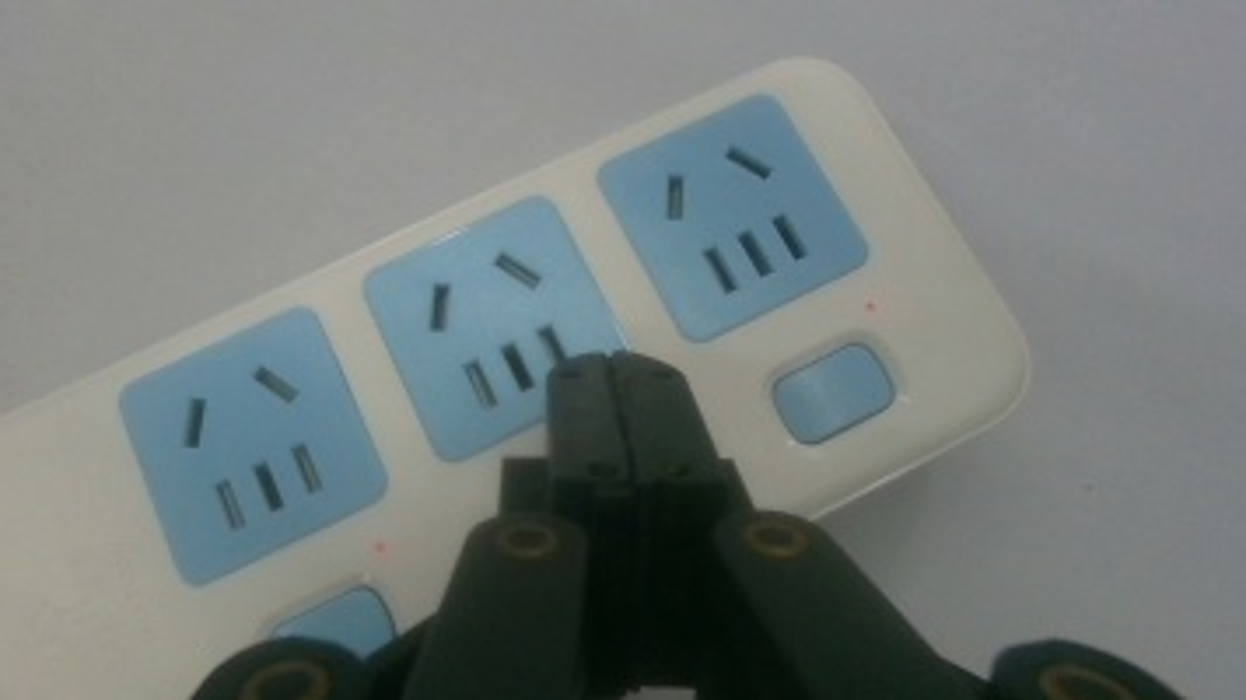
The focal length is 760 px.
<question>How wide is the small blue switch @ 834,393, for grasping purposes?</question>
<answer>11 millimetres</answer>
<question>Camera-to-small blue switch @ 834,393 range?</question>
<answer>116 millimetres</answer>
<question>Compute the real length of the small blue switch @ 834,393.</question>
<answer>18 millimetres</answer>
<question>From the camera, how far is the power strip @ 229,495?</question>
<answer>115 millimetres</answer>
